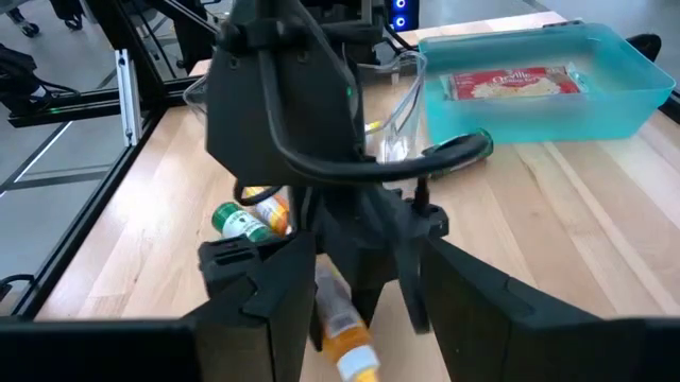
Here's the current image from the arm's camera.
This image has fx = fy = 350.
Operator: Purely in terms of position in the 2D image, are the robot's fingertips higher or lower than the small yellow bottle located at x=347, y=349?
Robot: higher
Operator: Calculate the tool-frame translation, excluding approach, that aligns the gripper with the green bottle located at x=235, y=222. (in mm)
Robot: left 115 mm and down 97 mm
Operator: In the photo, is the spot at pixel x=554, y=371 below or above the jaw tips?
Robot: below
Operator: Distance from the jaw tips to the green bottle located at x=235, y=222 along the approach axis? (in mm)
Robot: about 216 mm
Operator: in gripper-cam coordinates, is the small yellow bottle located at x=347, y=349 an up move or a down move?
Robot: down
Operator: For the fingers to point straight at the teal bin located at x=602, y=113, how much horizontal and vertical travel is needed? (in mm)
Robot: right 281 mm and up 2 mm
